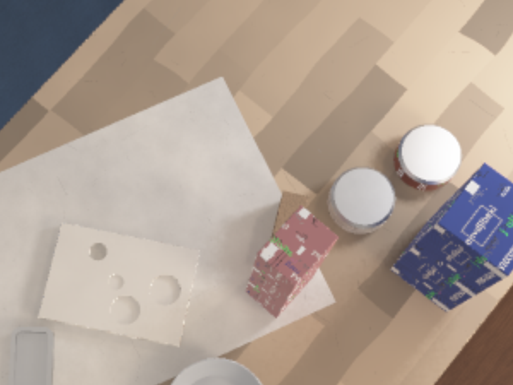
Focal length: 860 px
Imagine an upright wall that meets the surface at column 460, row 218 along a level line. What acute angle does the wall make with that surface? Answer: 90°
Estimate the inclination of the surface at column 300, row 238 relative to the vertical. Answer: 90°
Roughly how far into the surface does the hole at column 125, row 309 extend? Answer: 0.6 cm
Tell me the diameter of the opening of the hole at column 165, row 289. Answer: 4.1 cm
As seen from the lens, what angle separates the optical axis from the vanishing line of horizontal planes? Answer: 72°
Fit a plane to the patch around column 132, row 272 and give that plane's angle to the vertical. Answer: 89°
